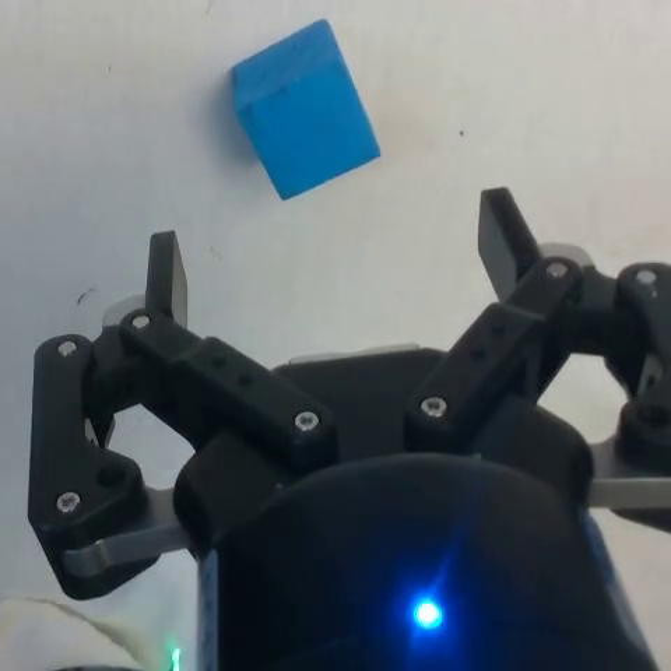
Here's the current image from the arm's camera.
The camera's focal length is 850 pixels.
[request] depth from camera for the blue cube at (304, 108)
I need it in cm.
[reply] About 35.9 cm from the camera.
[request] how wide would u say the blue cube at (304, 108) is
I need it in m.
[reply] I'd say 0.049 m.
